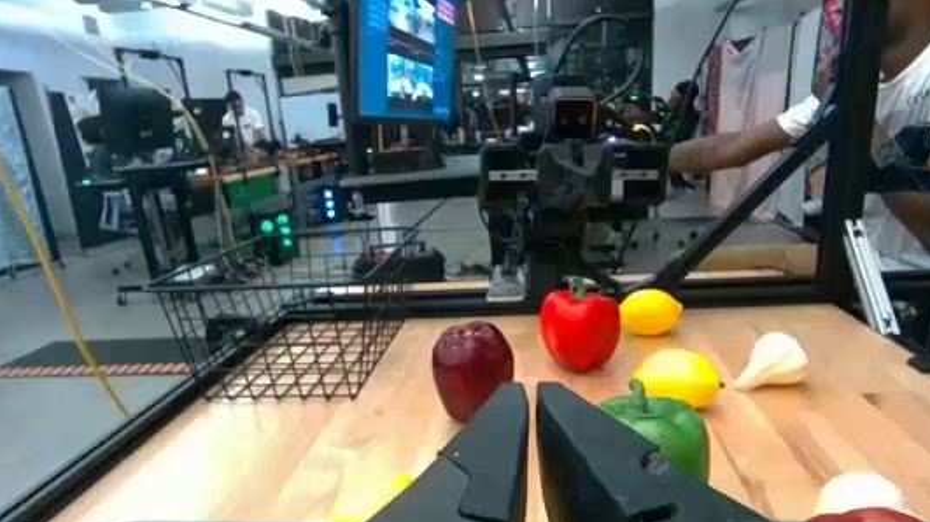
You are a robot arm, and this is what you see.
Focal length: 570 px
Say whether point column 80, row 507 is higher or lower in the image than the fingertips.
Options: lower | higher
lower
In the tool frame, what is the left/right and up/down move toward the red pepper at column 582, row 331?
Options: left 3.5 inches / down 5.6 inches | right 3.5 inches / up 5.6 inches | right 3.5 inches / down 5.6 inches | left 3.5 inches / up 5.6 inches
right 3.5 inches / down 5.6 inches
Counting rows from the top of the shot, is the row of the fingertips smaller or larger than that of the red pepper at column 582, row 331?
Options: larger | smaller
larger
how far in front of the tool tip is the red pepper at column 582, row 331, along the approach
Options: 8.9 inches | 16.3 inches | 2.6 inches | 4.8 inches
16.3 inches
